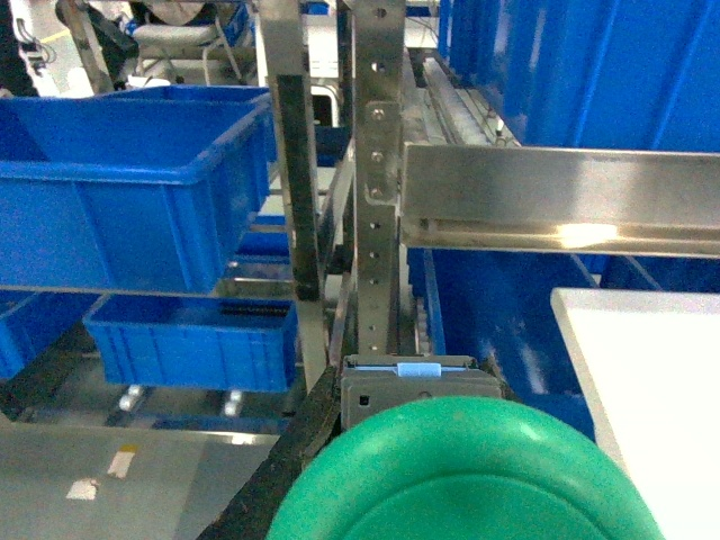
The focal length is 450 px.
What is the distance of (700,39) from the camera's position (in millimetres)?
337

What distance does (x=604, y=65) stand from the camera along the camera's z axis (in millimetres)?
351

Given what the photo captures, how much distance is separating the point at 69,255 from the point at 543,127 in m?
0.55

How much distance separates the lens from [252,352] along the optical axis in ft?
3.05

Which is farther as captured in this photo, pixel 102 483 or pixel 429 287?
pixel 102 483

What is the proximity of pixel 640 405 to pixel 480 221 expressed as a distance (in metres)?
0.22

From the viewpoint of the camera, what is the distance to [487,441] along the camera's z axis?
75 millimetres

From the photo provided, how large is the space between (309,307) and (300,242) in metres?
0.12

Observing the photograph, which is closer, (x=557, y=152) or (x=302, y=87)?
(x=557, y=152)

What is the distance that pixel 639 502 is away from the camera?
67mm

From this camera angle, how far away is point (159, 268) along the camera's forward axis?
556 millimetres

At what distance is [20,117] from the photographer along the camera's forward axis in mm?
807

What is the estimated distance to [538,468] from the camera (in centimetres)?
7.2

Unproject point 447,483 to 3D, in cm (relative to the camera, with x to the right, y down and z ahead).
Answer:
(1.3, 3.4, 7.5)

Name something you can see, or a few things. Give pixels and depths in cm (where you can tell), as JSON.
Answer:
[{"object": "white table", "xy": [653, 372], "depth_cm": 42.9}, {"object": "green button cap", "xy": [461, 478], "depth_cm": 7.5}, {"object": "steel shelf rail", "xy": [563, 215]}]

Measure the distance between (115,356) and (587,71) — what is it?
98.2 centimetres

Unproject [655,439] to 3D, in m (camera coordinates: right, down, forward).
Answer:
(0.241, 0.134, 0.374)

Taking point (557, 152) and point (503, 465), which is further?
point (557, 152)
